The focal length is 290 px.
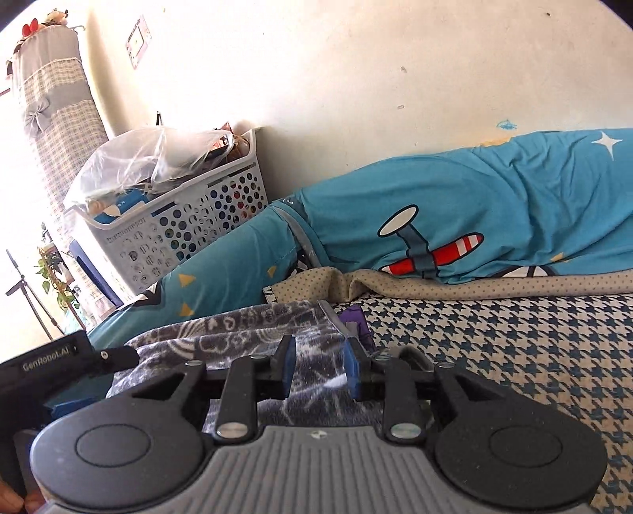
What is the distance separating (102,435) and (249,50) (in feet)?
2.207

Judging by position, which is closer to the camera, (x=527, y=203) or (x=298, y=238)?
(x=527, y=203)

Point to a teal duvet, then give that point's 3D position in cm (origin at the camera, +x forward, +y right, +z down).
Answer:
(495, 206), at (31.8, 22.3, -8.6)

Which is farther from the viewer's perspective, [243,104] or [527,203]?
[243,104]

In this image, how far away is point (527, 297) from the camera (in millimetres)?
294

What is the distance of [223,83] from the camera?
1.838 feet

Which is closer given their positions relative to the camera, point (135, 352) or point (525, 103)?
point (135, 352)

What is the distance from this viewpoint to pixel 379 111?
1.418 ft

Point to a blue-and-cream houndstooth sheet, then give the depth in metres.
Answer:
(514, 356), 0.239 metres

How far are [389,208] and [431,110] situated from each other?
0.177 metres

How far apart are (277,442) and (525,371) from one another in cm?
26.9

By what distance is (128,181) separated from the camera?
0.394m

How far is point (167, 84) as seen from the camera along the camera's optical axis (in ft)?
2.159

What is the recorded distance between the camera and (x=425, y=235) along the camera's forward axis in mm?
397

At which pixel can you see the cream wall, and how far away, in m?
(356, 79), 0.418 m

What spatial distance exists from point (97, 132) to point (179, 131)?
2.811 feet

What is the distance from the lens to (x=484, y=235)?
34.3 centimetres

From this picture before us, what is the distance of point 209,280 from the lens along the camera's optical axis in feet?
1.234

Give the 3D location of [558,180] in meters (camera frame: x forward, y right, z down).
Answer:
(0.253, 0.288, -0.113)

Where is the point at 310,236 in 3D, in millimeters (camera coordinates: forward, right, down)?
(496, -13, -63)
